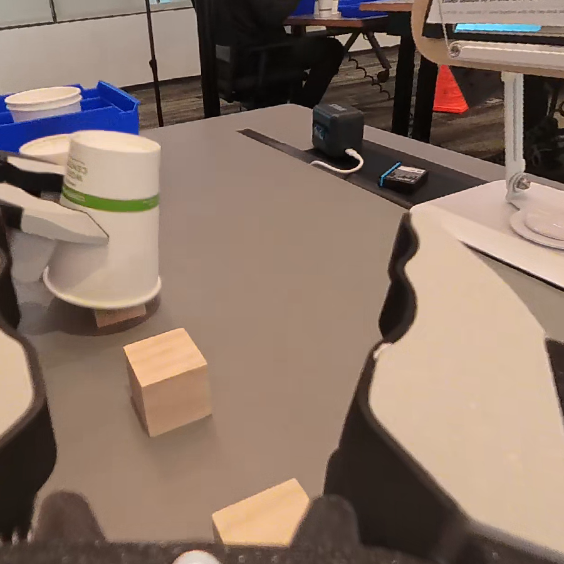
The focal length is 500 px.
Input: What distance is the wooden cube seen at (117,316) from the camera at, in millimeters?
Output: 369
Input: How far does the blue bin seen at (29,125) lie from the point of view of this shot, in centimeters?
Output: 51.9
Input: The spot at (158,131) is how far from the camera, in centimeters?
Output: 84.2
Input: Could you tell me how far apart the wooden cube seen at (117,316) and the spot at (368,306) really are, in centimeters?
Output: 18.9
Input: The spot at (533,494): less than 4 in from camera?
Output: yes
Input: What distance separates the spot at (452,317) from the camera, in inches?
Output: 3.7
